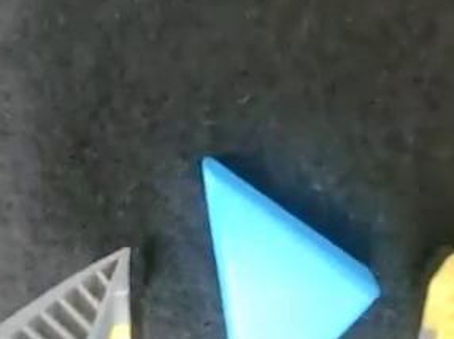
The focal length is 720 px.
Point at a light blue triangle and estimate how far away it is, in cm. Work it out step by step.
Location: (281, 295)
Endpoints: (219, 295), (371, 272)
Apparent span = √((371 - 219)² + (295 - 272)²) = 154 px
True span ≈ 2.4 cm
Depth = focal length × true span / apparent span = 720 × 2.4 / 154 = 11.2 cm
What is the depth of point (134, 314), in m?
0.12
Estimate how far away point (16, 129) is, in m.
0.11
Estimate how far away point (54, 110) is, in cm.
11.0
